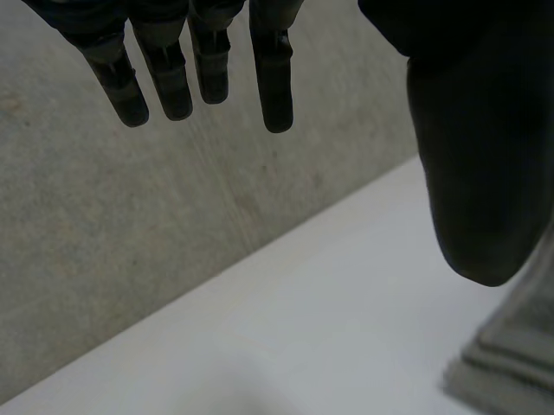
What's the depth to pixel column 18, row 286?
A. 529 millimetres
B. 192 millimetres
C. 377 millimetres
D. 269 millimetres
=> A
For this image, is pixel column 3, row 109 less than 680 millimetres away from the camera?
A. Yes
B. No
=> A
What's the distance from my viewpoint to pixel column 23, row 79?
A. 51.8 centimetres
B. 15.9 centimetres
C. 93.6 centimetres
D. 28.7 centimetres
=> A
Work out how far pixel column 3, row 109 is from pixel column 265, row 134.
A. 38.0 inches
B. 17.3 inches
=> B
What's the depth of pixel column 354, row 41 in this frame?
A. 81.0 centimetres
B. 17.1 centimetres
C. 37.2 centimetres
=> A
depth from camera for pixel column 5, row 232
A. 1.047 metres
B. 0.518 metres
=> B
